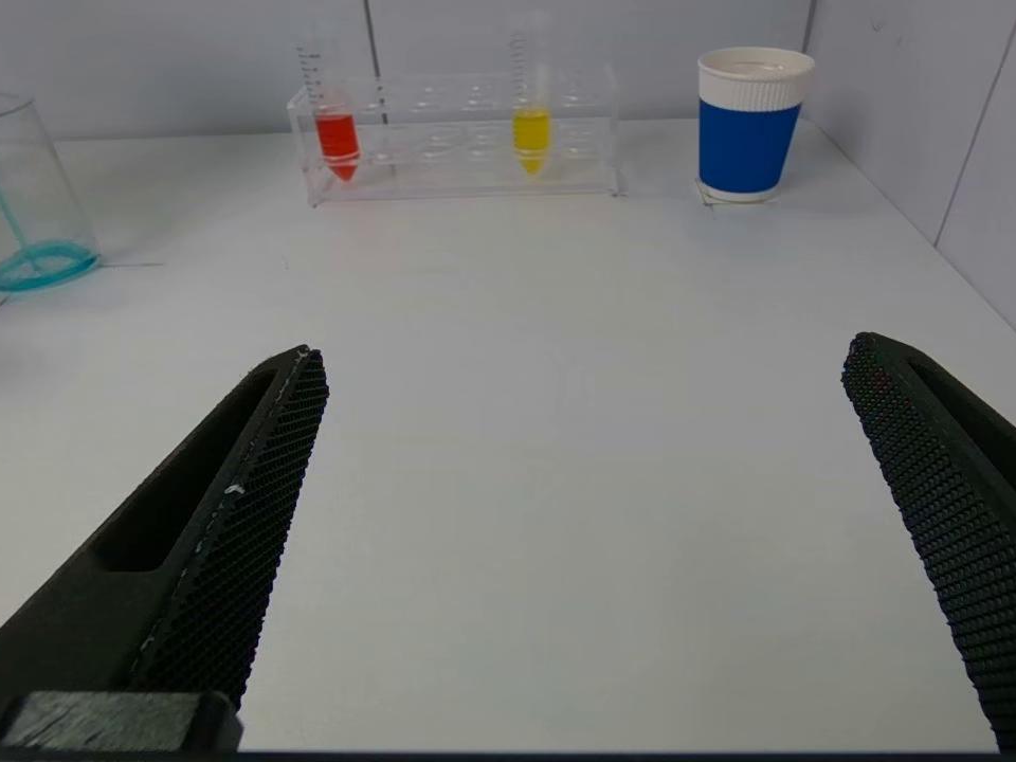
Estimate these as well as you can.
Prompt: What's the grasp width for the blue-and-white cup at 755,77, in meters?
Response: The blue-and-white cup at 755,77: about 0.063 m.

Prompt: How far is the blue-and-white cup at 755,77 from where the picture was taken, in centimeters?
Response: The blue-and-white cup at 755,77 sits about 44.3 cm away.

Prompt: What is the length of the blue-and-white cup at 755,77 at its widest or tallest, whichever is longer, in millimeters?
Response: About 108 mm, I think.

